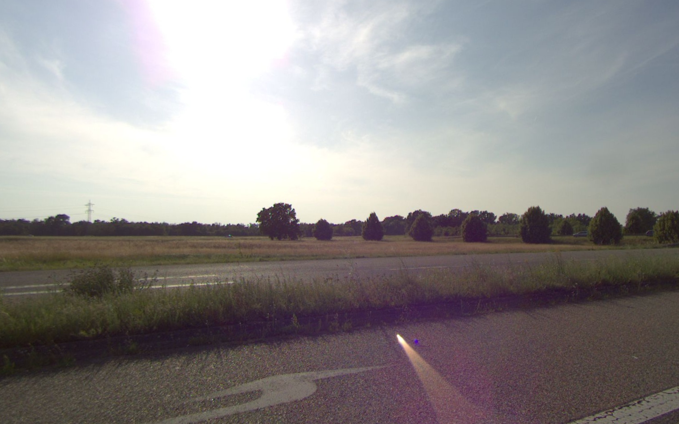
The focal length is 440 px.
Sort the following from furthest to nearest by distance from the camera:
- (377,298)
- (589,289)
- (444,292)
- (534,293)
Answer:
(589,289), (534,293), (444,292), (377,298)

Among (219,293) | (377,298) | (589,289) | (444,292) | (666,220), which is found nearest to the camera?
(219,293)

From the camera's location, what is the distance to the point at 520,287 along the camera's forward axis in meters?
8.56

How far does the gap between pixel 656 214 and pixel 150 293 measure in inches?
3727

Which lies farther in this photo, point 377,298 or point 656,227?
point 656,227

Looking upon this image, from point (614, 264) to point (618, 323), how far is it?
17.0 ft

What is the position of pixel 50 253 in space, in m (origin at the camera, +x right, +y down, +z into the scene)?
(-16.52, 2.28, 25.35)

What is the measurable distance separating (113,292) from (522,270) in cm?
787

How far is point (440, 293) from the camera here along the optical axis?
7.49m

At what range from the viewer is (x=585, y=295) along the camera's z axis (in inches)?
349

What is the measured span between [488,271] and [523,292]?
74cm

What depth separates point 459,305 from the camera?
7.39 m

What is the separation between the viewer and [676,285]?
1046 cm

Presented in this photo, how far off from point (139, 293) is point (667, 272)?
497 inches

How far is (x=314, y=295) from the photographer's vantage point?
6652mm

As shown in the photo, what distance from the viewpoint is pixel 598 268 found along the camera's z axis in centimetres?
984

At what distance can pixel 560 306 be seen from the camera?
25.5 feet

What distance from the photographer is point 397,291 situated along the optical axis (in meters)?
7.44

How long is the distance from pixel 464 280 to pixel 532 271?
85.5 inches

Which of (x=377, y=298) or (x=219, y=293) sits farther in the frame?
(x=377, y=298)

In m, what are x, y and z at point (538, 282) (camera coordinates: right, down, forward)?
(4.03, 1.38, 8.87)

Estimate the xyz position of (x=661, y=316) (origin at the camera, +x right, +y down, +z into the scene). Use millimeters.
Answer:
(5188, 1621, 7019)

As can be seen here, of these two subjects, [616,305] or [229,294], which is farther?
[616,305]
